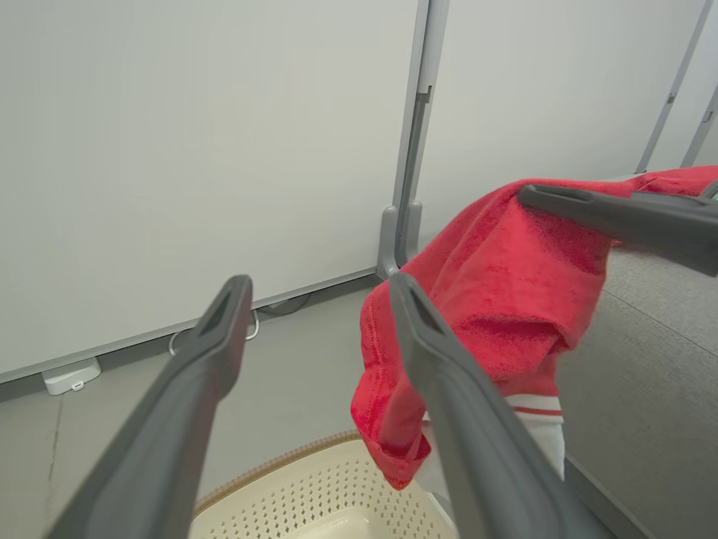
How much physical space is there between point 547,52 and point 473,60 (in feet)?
0.760

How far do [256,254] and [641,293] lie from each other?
0.615 m

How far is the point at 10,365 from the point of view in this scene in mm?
573

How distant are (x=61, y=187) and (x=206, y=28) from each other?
0.319 m

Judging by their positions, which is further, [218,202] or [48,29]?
[218,202]

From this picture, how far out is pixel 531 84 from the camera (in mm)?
897

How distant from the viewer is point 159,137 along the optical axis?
53.6 cm

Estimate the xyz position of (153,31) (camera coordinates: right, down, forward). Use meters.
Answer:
(-0.285, -0.333, 0.468)

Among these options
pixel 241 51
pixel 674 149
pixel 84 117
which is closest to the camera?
pixel 84 117

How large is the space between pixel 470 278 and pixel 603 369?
1.209 feet

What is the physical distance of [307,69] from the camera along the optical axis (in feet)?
1.999

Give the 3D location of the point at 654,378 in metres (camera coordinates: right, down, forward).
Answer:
(0.305, 0.112, 0.391)

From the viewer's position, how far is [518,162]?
40.17 inches

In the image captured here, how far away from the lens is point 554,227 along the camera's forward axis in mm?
170

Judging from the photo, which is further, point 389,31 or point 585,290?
point 389,31

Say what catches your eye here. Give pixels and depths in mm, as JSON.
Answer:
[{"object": "held garment", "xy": [496, 299], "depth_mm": 154}]

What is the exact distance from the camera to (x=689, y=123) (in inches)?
48.63

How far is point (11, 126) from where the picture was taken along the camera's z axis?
43.2 centimetres
